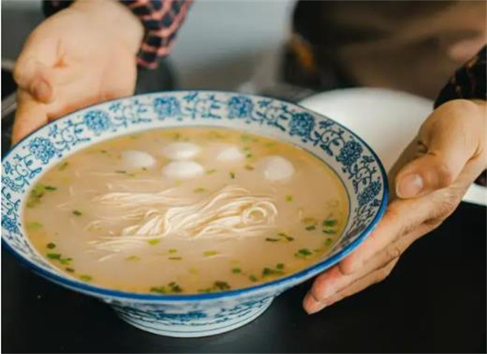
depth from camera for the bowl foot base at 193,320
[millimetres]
693 millimetres
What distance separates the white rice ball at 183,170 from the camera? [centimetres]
78.8 centimetres
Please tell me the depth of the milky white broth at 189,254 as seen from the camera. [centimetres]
69.6 centimetres
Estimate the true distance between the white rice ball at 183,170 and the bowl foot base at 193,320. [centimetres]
13.5 centimetres
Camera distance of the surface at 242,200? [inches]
29.5 inches
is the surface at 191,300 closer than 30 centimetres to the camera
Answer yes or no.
No
